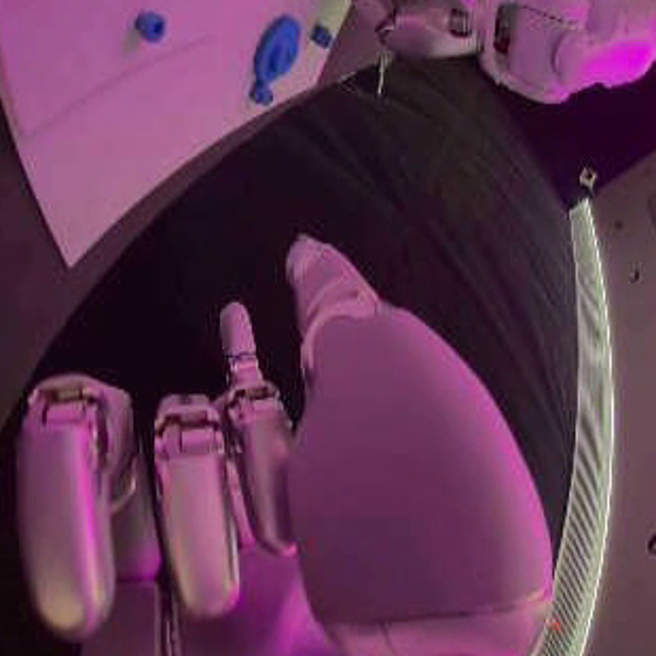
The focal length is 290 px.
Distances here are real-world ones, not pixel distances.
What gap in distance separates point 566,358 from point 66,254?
1.970 meters

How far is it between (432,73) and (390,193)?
45.95 inches

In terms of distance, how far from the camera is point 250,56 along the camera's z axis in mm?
229

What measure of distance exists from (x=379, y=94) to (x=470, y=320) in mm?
806

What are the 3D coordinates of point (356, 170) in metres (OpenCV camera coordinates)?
(0.088, -0.382, 0.823)

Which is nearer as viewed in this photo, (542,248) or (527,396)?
(527,396)

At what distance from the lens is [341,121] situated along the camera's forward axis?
2.807 feet

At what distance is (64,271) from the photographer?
0.182 m

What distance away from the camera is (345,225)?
2.436ft

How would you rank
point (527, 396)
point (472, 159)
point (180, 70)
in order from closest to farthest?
point (180, 70) → point (527, 396) → point (472, 159)

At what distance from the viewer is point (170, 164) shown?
23.7cm

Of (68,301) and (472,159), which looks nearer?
(68,301)

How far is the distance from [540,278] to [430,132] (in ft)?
2.911

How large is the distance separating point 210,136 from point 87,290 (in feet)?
0.591

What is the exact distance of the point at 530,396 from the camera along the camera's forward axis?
1026 millimetres

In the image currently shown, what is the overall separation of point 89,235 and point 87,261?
0.119 ft

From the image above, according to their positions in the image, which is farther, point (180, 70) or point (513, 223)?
point (513, 223)

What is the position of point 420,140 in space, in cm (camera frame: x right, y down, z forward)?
(38.3, -62.9, 107.9)

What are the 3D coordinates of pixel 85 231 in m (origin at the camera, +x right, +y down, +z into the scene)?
(-0.194, -0.069, 0.178)

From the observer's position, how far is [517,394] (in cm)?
97.9

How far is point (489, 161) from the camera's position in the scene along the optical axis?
1417mm

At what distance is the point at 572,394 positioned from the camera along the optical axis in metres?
1.287

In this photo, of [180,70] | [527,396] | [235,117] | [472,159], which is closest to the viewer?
[180,70]
